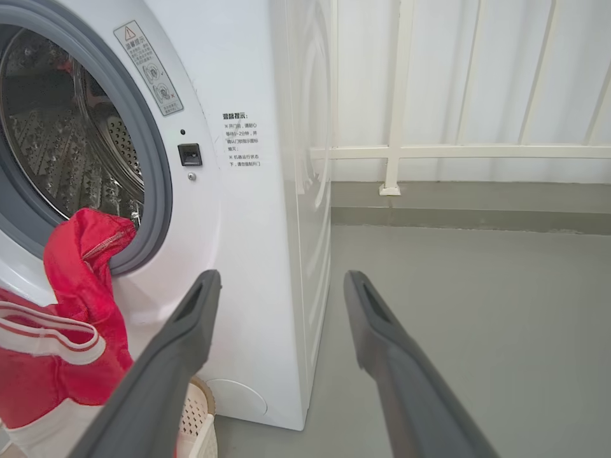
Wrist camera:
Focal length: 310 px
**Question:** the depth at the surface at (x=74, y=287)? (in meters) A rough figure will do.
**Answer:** 0.37 meters, roughly.

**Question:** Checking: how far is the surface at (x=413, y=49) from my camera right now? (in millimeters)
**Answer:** It's roughly 1154 millimeters from the lens.

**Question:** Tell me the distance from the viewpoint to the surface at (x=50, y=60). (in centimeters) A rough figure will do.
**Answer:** Close to 57 centimeters.

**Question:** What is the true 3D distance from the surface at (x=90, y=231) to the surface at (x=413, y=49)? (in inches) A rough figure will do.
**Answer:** Approximately 46 inches.

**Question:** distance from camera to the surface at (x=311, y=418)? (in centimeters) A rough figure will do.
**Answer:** The surface at (x=311, y=418) sits about 53 centimeters away.

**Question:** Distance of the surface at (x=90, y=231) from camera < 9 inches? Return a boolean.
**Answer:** False

